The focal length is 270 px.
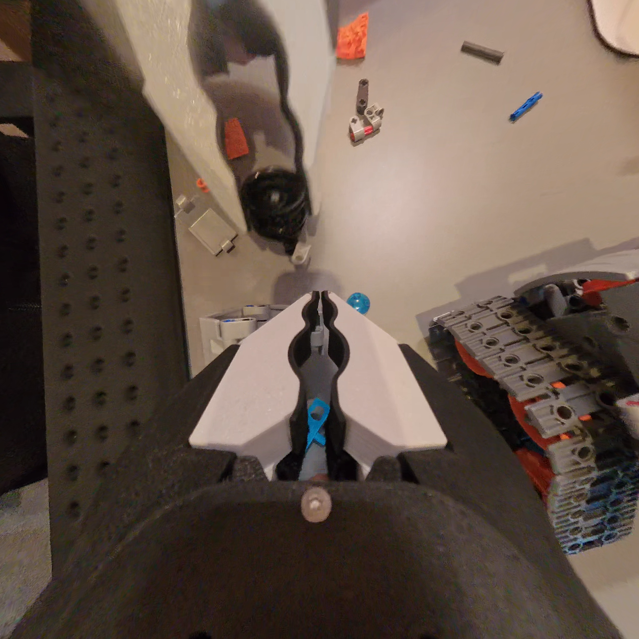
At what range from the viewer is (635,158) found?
18.3cm

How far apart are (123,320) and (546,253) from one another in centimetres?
28.8

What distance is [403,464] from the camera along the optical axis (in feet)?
0.198

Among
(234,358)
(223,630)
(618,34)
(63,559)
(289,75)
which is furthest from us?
(618,34)

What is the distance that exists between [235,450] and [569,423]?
114mm

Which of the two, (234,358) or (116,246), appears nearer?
(234,358)

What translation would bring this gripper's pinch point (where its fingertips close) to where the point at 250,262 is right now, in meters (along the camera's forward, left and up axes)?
(0.047, 0.052, 0.028)

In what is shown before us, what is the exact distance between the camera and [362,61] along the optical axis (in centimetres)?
21.3

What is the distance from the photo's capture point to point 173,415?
70 millimetres

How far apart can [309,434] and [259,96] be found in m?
0.261

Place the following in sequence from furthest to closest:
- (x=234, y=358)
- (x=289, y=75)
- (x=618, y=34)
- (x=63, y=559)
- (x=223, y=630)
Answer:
(x=618, y=34), (x=63, y=559), (x=289, y=75), (x=234, y=358), (x=223, y=630)

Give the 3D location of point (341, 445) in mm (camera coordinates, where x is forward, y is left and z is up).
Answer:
(76, -6, -36)

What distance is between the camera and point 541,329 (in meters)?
0.125

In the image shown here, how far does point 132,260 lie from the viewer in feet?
0.612

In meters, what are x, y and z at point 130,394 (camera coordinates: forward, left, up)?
(0.173, 0.122, -0.048)

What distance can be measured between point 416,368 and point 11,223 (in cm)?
29.2

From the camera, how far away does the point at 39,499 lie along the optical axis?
3.187 ft

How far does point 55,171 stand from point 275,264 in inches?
7.10

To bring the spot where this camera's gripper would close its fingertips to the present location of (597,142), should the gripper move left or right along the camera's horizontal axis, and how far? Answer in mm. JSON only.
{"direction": "right", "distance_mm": 193}

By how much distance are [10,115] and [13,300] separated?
435 mm

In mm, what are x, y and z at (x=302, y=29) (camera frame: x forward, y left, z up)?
(103, 7, 112)

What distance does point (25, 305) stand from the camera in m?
0.198

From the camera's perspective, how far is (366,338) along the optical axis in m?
0.098

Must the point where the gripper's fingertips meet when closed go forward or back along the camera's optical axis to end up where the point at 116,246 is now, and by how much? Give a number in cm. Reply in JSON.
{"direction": "forward", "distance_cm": 3.6}

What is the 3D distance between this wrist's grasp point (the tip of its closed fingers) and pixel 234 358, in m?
0.076

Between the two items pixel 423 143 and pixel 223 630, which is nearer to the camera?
pixel 223 630

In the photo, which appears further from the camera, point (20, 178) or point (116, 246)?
point (20, 178)
